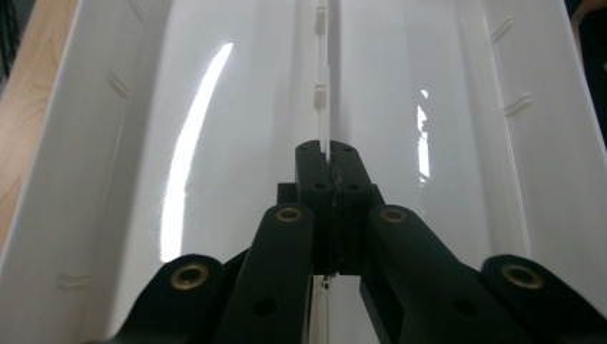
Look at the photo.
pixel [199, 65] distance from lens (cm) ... 19.4
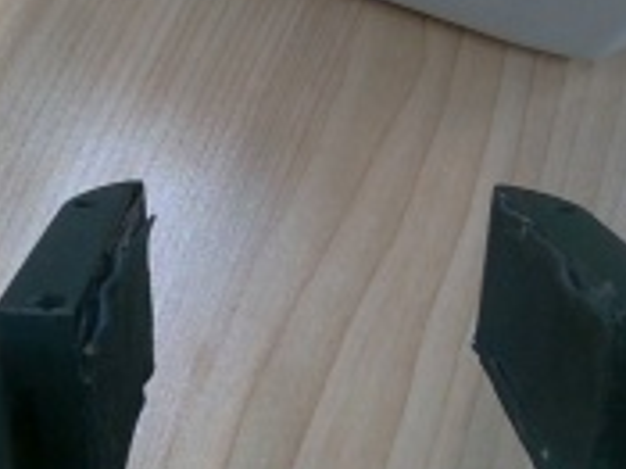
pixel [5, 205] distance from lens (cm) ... 18.0
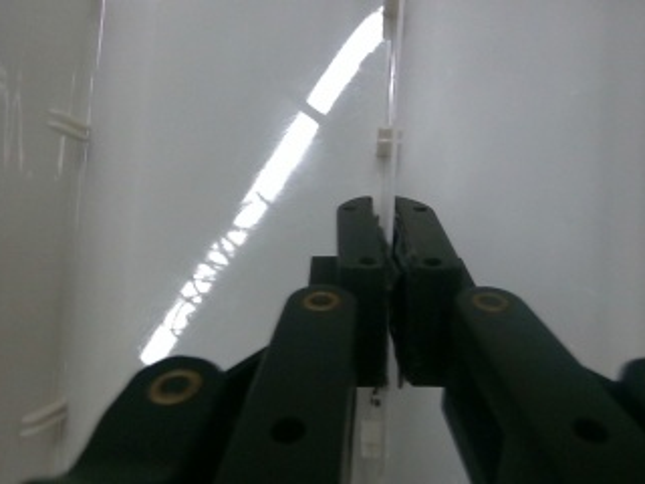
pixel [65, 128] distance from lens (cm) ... 11.6
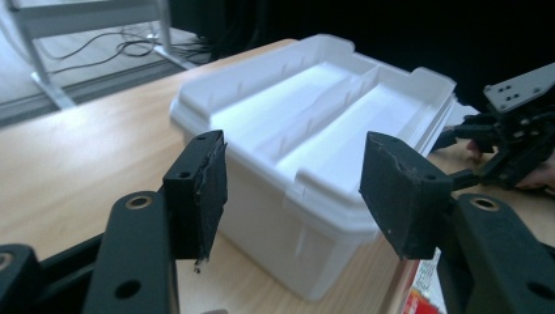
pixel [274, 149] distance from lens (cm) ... 22.0
